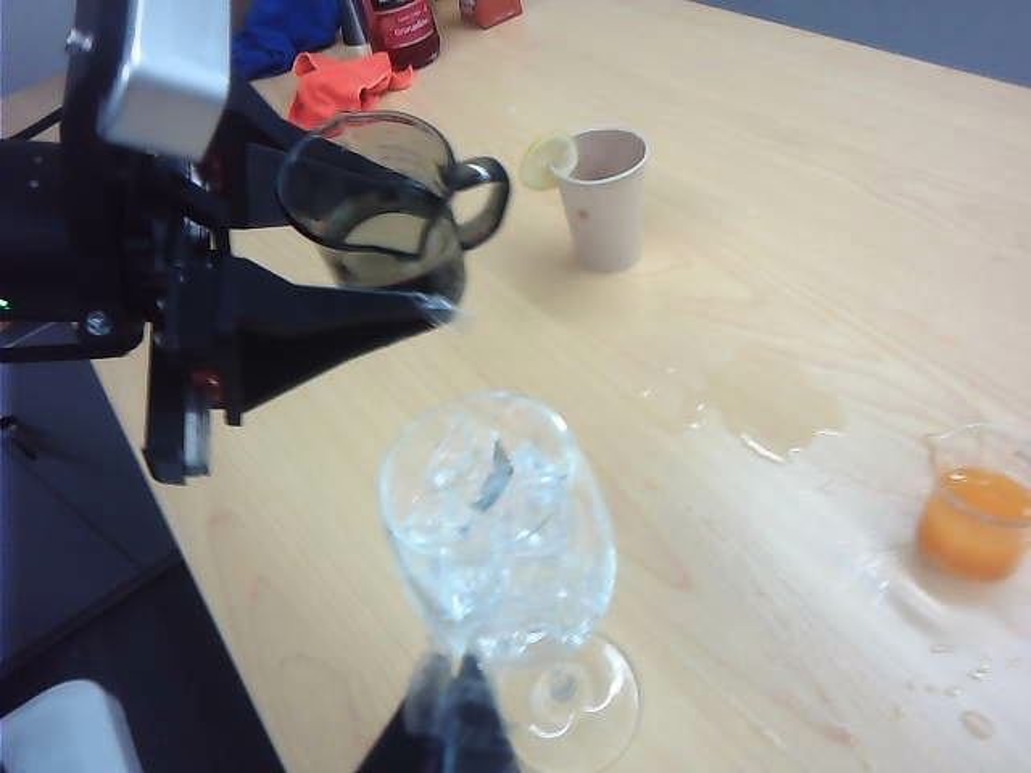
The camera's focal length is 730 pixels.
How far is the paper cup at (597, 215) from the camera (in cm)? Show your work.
True size ≈ 10.6 cm
Edges: (593, 269), (605, 129)
Size in the image = √((605 − 593)² + (269 − 129)²) = 141 px
Distance = focal length × true size ÷ size in the image = 730 × 10.6 ÷ 141 = 54.9 cm
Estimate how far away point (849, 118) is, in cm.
68.1
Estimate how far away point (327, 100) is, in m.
0.851
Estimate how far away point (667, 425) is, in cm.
47.8
